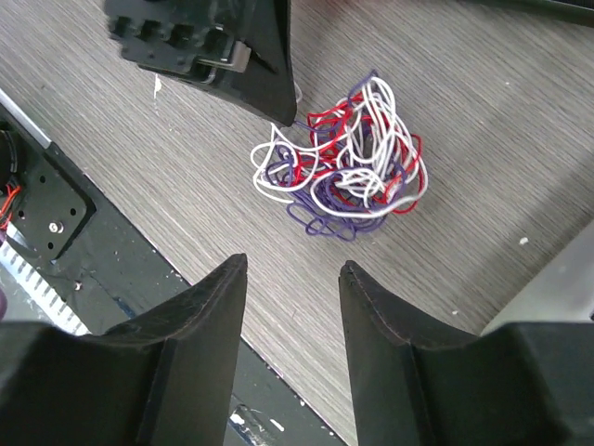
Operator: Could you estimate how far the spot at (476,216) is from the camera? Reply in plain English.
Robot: 22.8 cm or so.
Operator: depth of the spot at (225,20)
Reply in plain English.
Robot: Around 12.5 cm.
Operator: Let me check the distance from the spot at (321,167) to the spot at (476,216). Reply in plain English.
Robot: The distance is about 10.3 cm.
